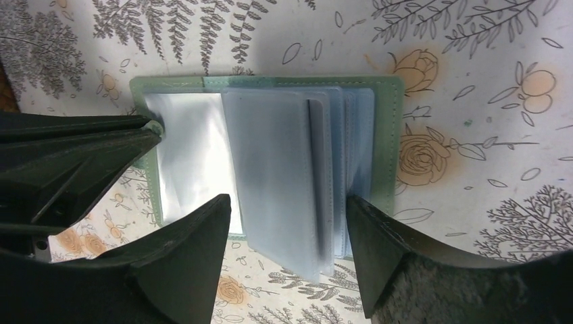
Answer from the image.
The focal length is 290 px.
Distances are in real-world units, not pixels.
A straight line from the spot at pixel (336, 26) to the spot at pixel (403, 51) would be thirty millimetres long.
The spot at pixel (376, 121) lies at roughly one hundred thirty-six millimetres from the camera.
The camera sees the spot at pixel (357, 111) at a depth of one hundred thirty-two millimetres.
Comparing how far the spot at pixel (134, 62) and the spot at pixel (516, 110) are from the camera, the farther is the spot at pixel (134, 62).
